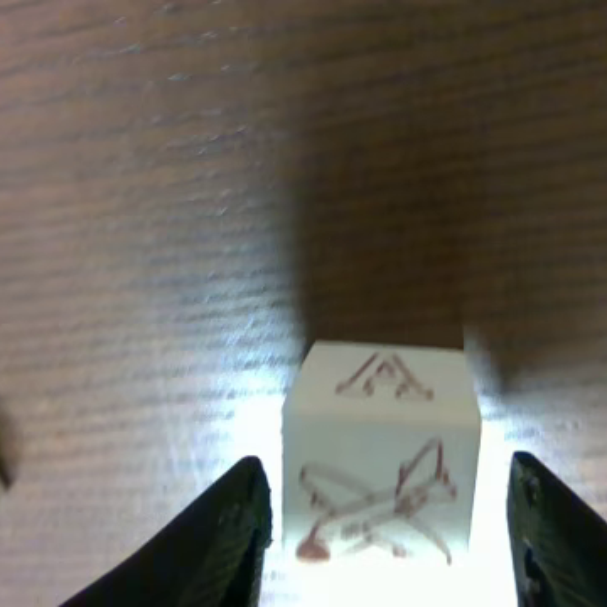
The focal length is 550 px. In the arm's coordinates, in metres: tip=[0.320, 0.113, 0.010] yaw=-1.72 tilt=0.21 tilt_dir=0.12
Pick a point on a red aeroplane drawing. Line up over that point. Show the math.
Red aeroplane drawing: pixel (383, 481)
Where the gripper would land: (376, 502)
Offset right in the picture ≈ 0.002 m
Offset up in the picture ≈ 0.009 m
Picture right, in the arm's axes = (cos(yaw), sin(yaw)) = (cos(-1.72), sin(-1.72)) = (-0.149, -0.989)
Picture up, in the arm's axes = (-sin(yaw), cos(yaw)) = (0.989, -0.149)
Move = offset right · picture right + offset up · picture up = 0.002 · (-0.149, -0.989) + 0.009 · (0.989, -0.149) = (0.009, -0.003) m
Goal = tip + move = (0.320, 0.113) + (0.009, -0.003) = (0.329, 0.110) m
Distance to move = √(0.009² + (-0.003)²) = 0.009 m
Lined up before moving (within 0.02 m)? 0.009 < 0.02, so yes
